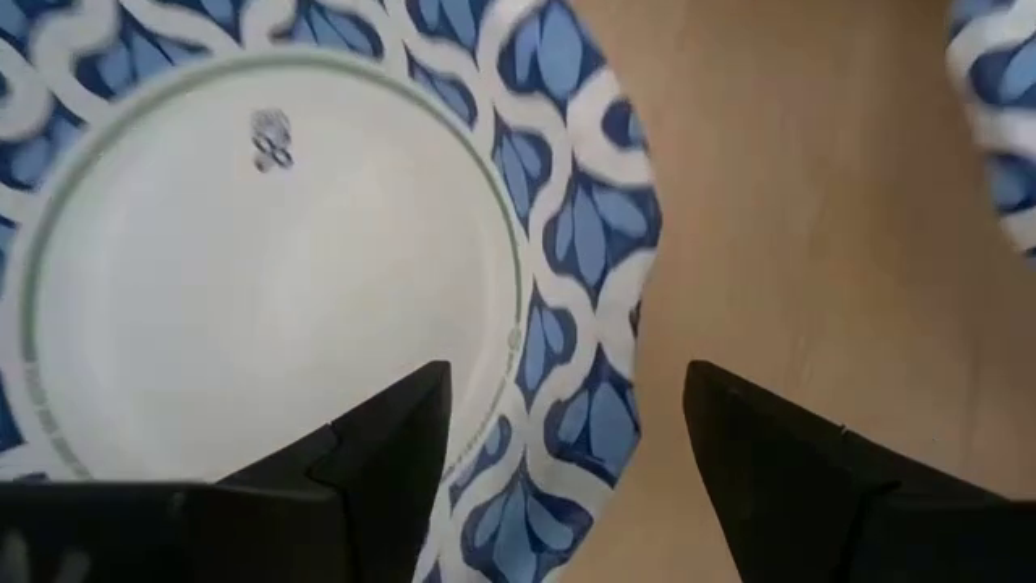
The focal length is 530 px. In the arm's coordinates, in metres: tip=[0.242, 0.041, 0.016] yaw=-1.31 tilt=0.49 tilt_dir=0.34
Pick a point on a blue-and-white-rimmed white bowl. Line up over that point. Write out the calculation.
Blue-and-white-rimmed white bowl: at (178, 96)
Going straight down, the gripper lands at: (571, 389)
Gap right in the picture ≈ -0.104 m
Gap up in the picture ≈ 0.077 m
Picture right, in the arm's axes = (cos(yaw), sin(yaw)) = (cos(-1.31), sin(-1.31)) = (0.258, -0.966)
Picture up, in the arm's axes = (-sin(yaw), cos(yaw)) = (0.966, 0.258)
Move = gap right · picture right + gap up · picture up = -0.104 · (0.258, -0.966) + 0.077 · (0.966, 0.258) = (0.048, 0.120) m
Goal = tip + move = (0.242, 0.041) + (0.048, 0.120) = (0.290, 0.161) m
Length of the move = √(0.048² + 0.120²) = 0.129 m
Lined up to begin with (within 0.02 m)? 0.129 ≥ 0.02, so no
